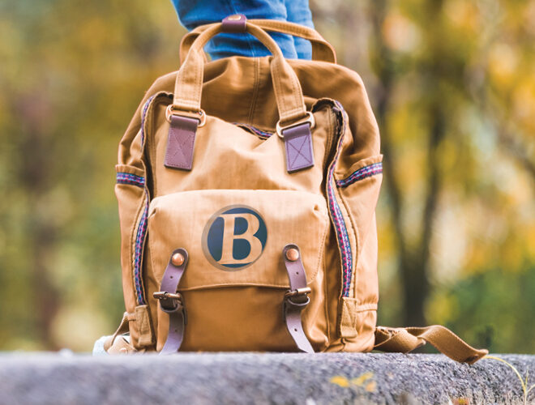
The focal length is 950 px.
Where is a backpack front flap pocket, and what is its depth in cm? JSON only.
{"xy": [238, 264], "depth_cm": 107.0}
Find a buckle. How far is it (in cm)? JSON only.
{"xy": [186, 114], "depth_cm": 116.7}
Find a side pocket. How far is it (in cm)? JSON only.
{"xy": [365, 240], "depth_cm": 118.0}
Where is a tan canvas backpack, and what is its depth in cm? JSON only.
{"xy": [254, 206], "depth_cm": 107.9}
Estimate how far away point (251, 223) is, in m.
1.07
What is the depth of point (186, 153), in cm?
115.3
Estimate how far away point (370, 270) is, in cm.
117.5
